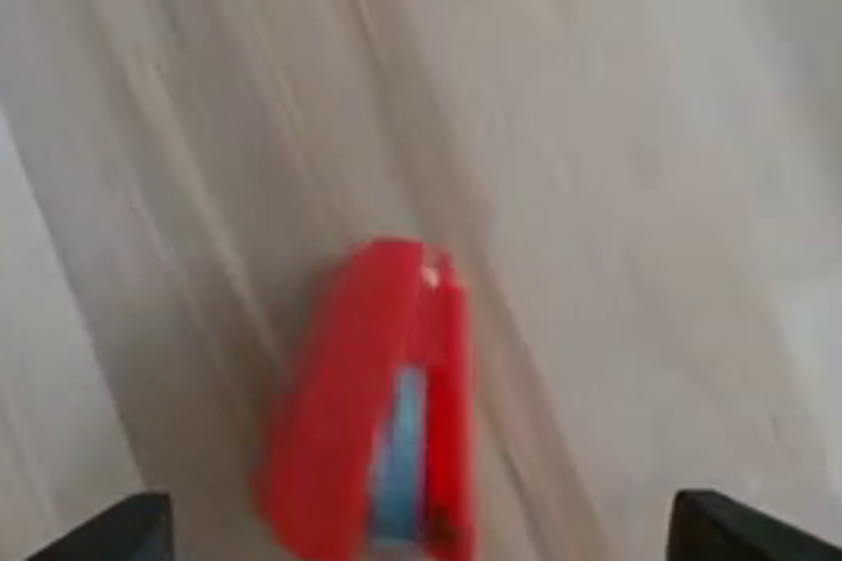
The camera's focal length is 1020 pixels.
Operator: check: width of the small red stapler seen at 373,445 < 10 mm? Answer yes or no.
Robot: No
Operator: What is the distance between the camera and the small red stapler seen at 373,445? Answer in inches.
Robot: 4.6 in
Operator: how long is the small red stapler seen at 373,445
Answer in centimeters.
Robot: 3.7 cm
